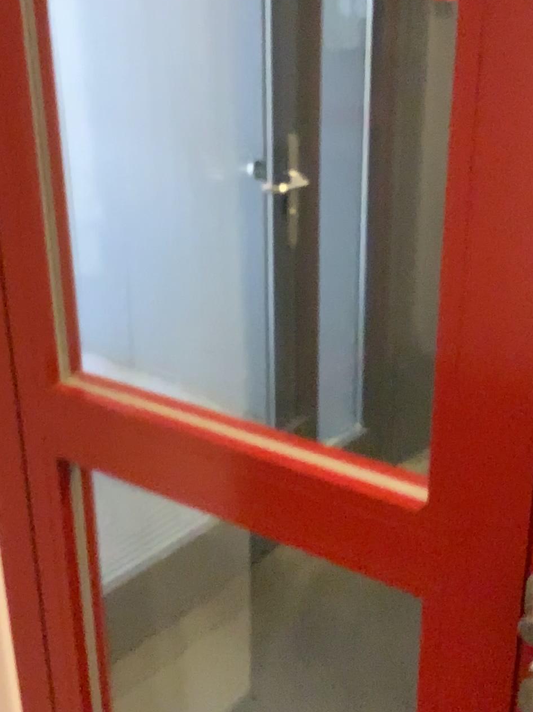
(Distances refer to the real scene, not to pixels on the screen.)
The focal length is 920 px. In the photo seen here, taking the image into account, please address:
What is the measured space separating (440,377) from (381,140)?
2.08 m

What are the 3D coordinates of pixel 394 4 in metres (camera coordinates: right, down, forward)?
(0.36, -1.00, 2.55)

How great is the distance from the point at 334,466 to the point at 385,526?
8 cm

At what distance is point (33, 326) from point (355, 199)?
74.7 inches

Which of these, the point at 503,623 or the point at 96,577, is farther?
the point at 96,577

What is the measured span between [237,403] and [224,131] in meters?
0.56

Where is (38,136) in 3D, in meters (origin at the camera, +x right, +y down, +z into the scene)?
(-0.25, -0.24, 0.98)

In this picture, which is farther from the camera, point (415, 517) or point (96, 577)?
point (96, 577)

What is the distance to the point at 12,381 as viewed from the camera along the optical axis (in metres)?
1.11

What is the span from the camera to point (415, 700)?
914mm

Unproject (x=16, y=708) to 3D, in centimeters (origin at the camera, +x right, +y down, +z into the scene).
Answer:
(-36, 50, 134)

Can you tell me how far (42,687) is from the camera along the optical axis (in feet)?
4.18

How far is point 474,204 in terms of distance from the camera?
684 mm

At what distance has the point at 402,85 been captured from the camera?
103 inches

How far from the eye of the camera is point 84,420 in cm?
106

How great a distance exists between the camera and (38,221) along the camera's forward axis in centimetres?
101

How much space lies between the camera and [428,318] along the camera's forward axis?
285cm

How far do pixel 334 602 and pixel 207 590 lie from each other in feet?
2.09

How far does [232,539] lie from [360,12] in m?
1.51

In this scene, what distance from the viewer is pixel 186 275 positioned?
5.28ft
